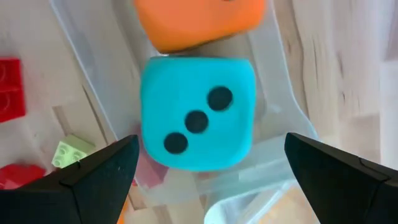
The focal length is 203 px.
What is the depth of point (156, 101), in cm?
13.2
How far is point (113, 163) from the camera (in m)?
0.08
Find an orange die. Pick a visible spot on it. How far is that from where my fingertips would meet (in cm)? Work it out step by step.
Where the fingertips would meet: at (218, 145), depth ~ 10.9 cm
Orange die: at (199, 22), depth ~ 11.8 cm
Ahead = object depth - fingertip depth = 11.8 - 10.9 = 0.9 cm
Right of the fingertips ~ -1.0 cm
Down from the fingertips ~ -7.0 cm
Straight-line distance = sqrt(ahead**2 + right**2 + down**2) = sqrt(0.9**2 + (-1.0)**2 + (-7.0)**2) = 7.1 cm
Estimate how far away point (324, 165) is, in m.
0.08
